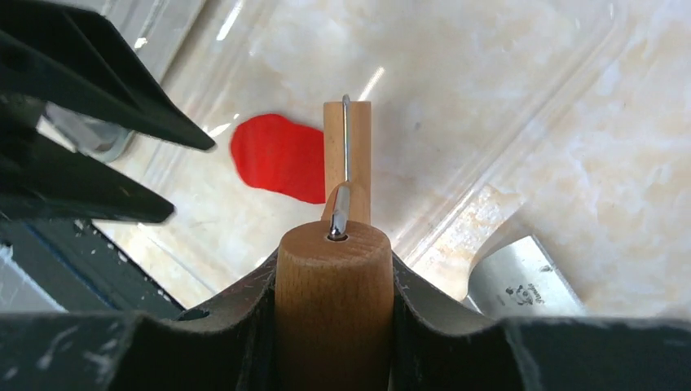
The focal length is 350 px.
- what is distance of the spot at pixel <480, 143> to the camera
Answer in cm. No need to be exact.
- about 28 centimetres
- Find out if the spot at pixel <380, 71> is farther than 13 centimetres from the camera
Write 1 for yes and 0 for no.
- 1
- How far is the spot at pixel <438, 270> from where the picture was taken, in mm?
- about 304 millimetres
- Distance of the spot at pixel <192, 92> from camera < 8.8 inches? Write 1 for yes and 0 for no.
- 0
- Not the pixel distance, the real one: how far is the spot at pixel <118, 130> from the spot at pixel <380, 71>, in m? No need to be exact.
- about 0.27 metres
